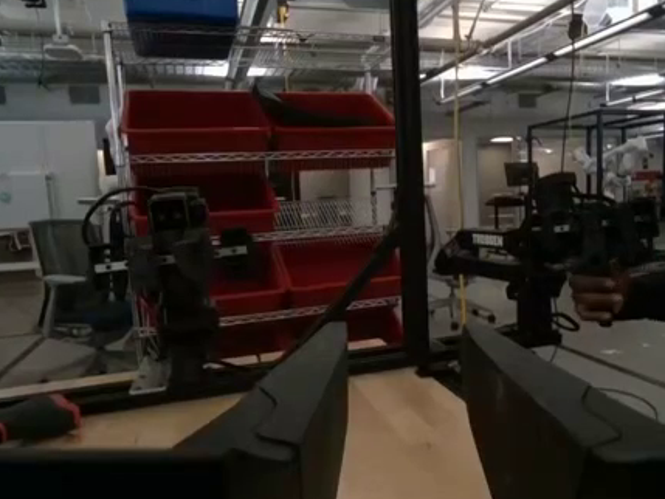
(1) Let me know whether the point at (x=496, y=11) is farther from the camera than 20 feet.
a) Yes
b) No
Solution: b
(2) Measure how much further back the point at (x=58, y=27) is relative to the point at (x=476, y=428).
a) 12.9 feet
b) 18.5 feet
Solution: a
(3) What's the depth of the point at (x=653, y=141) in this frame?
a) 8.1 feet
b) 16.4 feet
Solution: b
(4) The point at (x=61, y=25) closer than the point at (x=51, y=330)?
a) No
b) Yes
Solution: a
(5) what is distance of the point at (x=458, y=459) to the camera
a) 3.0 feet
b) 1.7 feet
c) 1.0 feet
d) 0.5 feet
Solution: b
